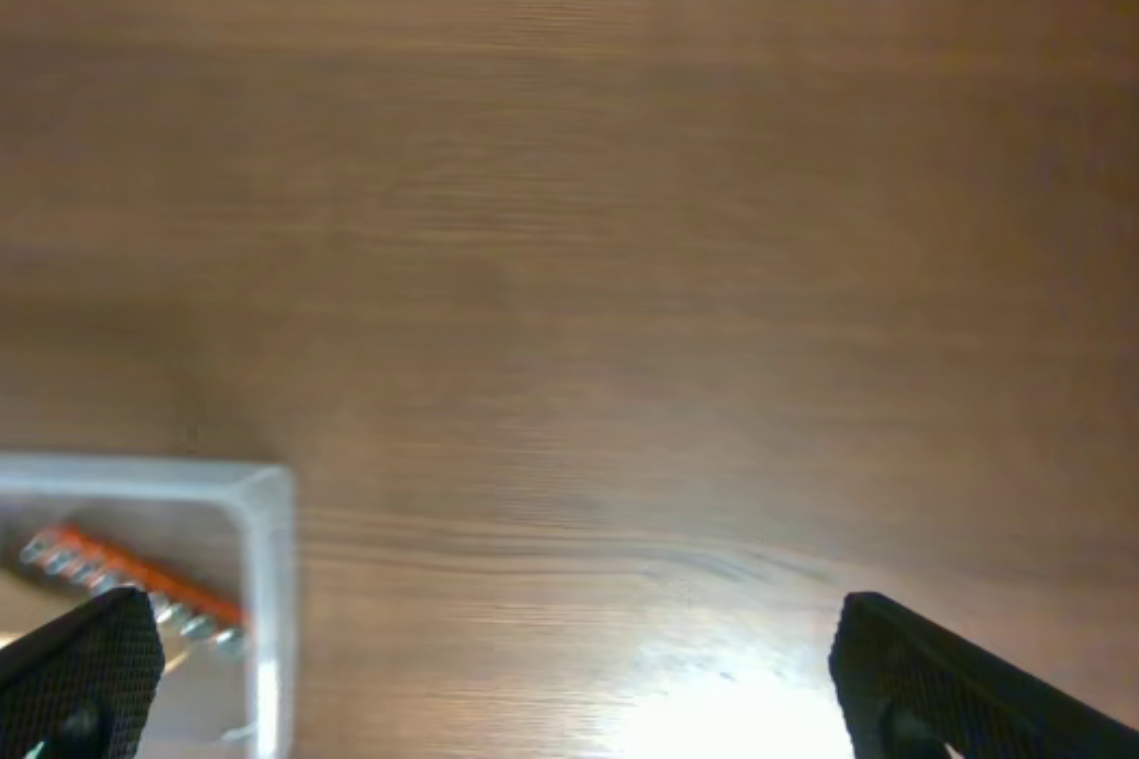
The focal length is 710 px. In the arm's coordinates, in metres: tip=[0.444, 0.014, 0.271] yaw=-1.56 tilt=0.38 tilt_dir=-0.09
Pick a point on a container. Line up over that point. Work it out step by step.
Container: at (198, 512)
Going straight down, the gripper lands at: (468, 404)
Error right in the image ≈ -0.144 m
Error up in the image ≈ -0.058 m
Image right, in the arm's axes = (cos(yaw), sin(yaw)) = (cos(-1.56), sin(-1.56)) = (0.011, -1.000)
Image up, in the arm's axes = (-sin(yaw), cos(yaw)) = (1.000, 0.011)
Move = error right × image right + error up × image up = -0.144 × (0.011, -1.000) + (-0.058) × (1.000, 0.011) = (-0.060, 0.143) m
Goal = tip + move = (0.444, 0.014) + (-0.060, 0.143) = (0.384, 0.157) m
Distance to move = √((-0.060)² + 0.143²) = 0.155 m
Lined up to begin with (within 0.02 m)? 0.155 ≥ 0.02, so no
